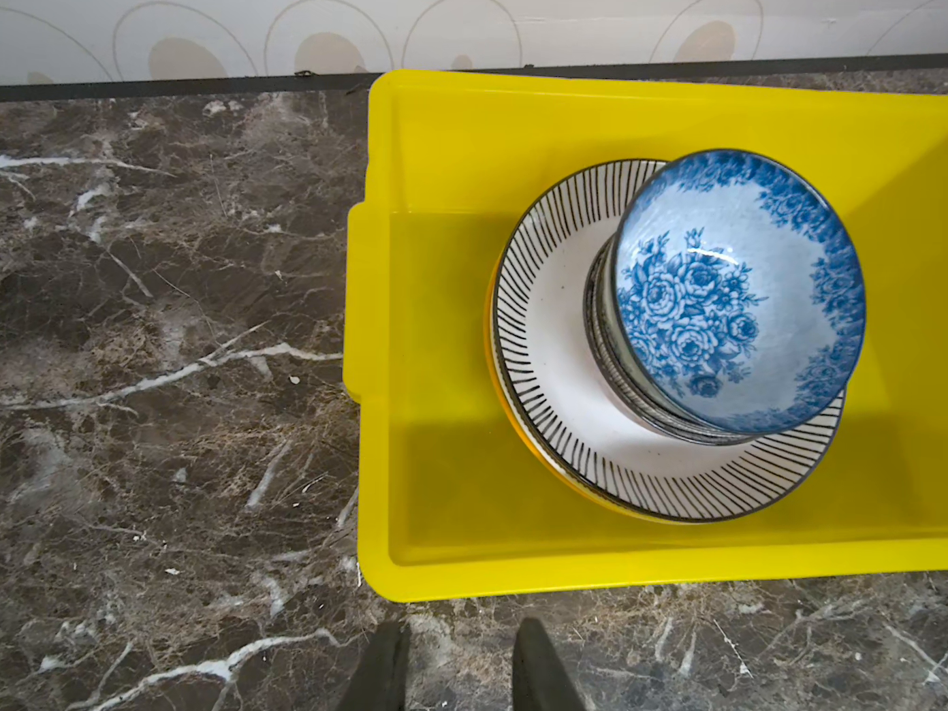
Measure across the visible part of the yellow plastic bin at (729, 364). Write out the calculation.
Physical span ≈ 24.1 cm
Endpoints: (714, 86), (741, 578)
Span in the image = √((741 - 714)² + (578 - 86)²) = 493 px
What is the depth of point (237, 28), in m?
0.35
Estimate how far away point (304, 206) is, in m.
0.33
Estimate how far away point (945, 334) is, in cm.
28.5
